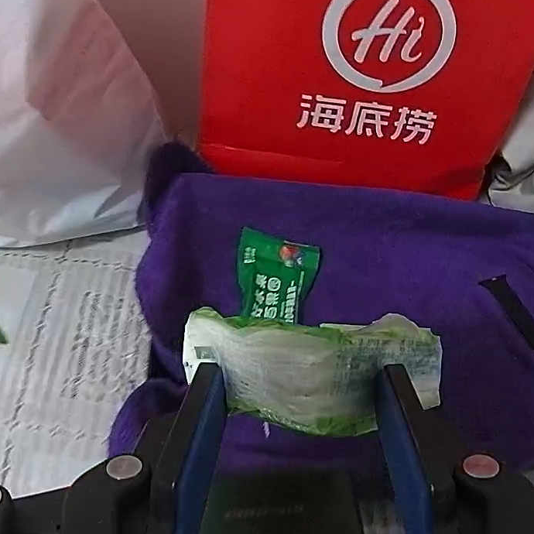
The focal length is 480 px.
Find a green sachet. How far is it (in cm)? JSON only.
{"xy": [275, 272], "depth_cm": 31.4}
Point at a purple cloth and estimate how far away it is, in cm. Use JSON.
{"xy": [413, 254], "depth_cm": 35.4}
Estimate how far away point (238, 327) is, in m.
0.12
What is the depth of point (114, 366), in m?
0.26
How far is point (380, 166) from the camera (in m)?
0.34
